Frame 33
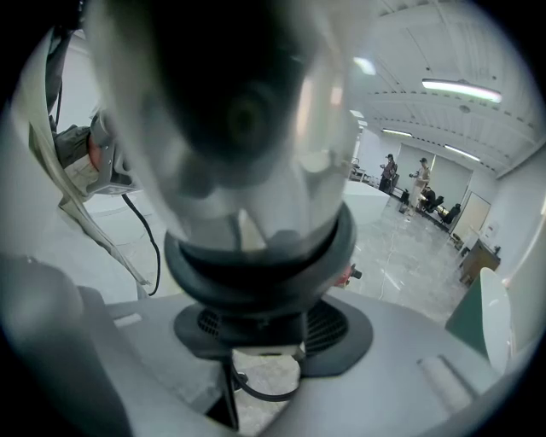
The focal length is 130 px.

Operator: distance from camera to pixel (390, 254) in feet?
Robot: 4.6 feet
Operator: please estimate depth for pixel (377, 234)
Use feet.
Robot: 6.0 feet
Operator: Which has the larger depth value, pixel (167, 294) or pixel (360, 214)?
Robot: Pixel (360, 214)
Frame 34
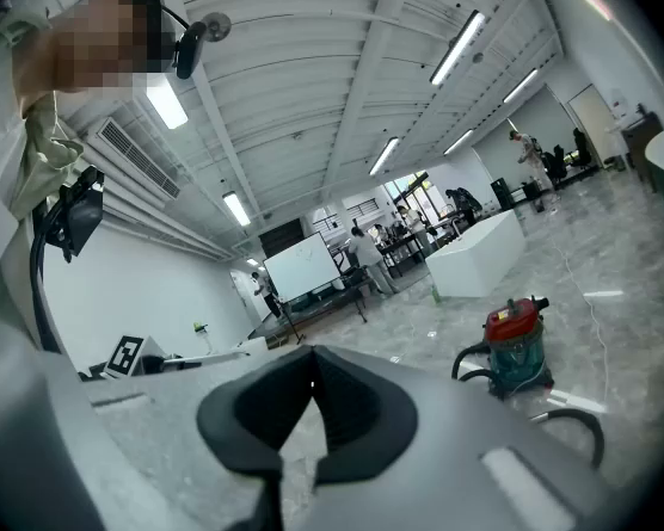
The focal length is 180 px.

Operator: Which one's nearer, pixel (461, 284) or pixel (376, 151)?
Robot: Pixel (461, 284)
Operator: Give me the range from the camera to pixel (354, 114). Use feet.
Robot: 6.6 feet
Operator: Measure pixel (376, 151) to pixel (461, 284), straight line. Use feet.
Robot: 11.0 feet
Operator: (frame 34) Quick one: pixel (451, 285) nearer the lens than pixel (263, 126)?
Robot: No
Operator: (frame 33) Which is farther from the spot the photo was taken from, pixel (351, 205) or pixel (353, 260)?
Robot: Pixel (351, 205)
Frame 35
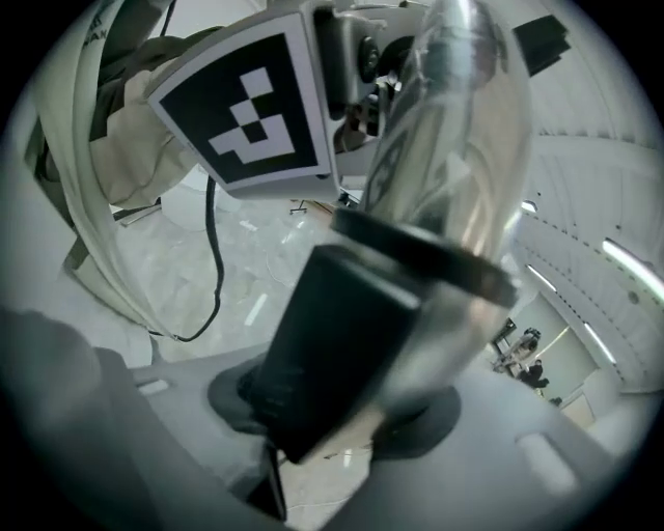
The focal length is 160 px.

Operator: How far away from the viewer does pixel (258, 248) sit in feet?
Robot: 5.3 feet
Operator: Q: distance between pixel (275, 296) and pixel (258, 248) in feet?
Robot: 2.1 feet
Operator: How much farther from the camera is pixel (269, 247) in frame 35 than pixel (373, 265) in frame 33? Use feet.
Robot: 1.6 feet
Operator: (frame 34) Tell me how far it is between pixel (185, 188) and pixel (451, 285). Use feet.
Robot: 12.4 feet
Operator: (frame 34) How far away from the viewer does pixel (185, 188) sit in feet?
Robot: 6.3 feet
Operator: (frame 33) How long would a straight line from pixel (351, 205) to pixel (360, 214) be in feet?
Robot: 1.3 feet
